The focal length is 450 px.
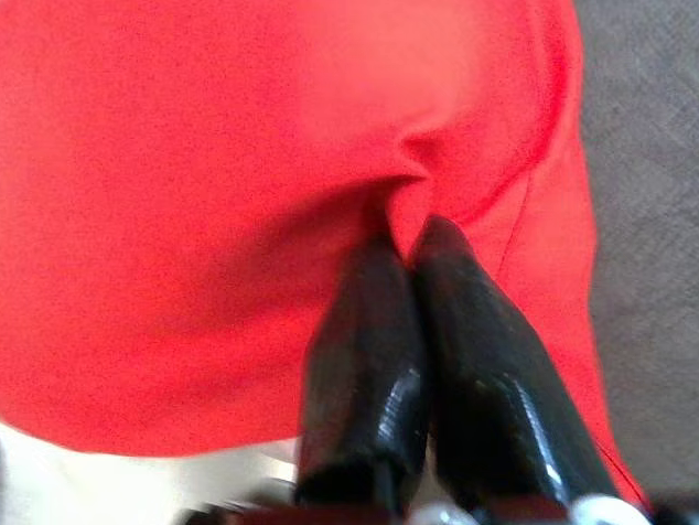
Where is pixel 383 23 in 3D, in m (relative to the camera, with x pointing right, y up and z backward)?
(0.006, 0.045, -0.083)

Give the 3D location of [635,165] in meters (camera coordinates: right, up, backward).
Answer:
(0.080, 0.027, -0.124)

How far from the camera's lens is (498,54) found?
104 millimetres

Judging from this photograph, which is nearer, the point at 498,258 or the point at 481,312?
the point at 481,312

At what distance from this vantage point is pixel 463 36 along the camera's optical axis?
3.71 inches

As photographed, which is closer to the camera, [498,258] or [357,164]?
[357,164]

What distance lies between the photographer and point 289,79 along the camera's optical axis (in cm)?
8.1

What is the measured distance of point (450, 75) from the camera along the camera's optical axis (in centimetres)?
9.2

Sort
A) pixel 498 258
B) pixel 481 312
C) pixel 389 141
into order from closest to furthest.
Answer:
pixel 481 312 < pixel 389 141 < pixel 498 258

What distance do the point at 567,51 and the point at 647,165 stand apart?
0.039 m

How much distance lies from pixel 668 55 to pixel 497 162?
64mm

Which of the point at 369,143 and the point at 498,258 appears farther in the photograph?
the point at 498,258

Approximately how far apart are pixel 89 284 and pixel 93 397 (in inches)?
1.31

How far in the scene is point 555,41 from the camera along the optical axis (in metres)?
0.118

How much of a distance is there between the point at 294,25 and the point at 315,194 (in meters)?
0.031

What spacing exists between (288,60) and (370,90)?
1.6cm

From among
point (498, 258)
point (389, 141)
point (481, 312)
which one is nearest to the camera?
point (481, 312)

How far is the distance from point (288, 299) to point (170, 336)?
30 mm

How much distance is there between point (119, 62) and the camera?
89 mm

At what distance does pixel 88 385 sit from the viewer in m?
0.112

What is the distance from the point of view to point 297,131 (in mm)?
81

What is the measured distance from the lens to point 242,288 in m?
0.094

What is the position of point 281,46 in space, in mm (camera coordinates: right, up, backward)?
(-12, 39, -80)
